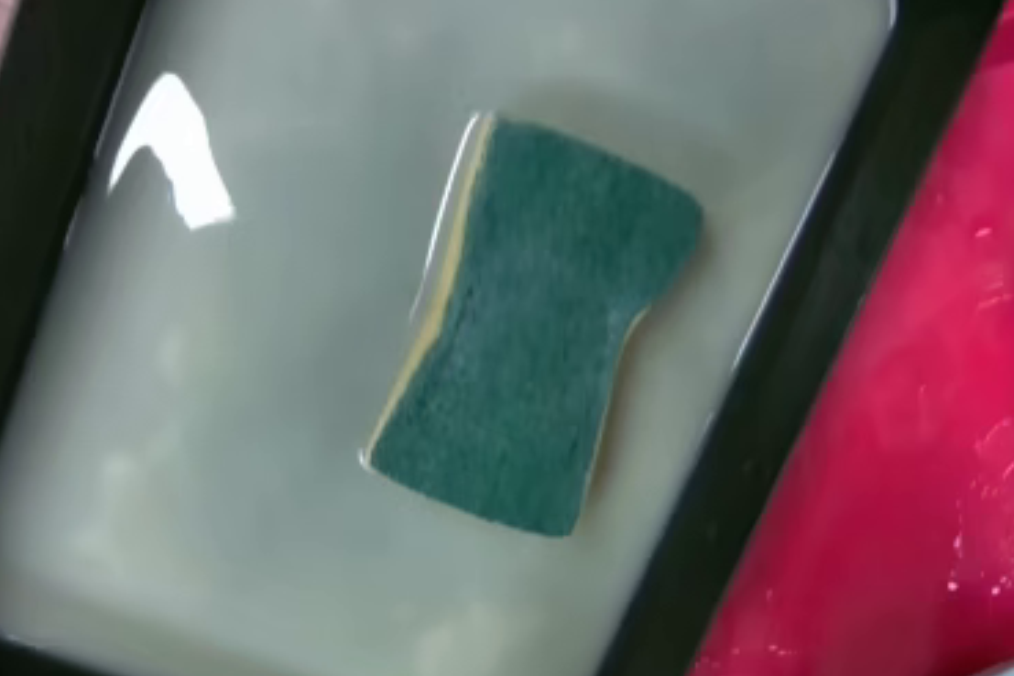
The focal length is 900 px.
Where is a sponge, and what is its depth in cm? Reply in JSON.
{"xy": [572, 234], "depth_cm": 20.4}
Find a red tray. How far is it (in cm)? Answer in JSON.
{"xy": [943, 561], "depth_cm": 26.2}
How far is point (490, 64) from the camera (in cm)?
22.2
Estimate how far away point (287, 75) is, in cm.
21.8
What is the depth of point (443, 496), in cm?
21.5
